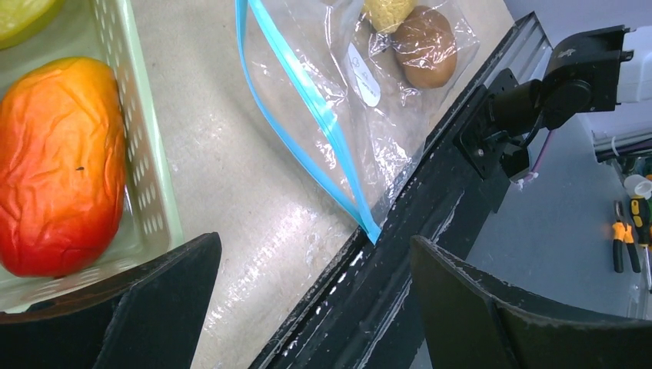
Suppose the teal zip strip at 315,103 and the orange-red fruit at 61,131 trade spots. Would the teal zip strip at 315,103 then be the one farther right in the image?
no
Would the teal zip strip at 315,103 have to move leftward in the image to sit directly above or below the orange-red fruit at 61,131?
yes
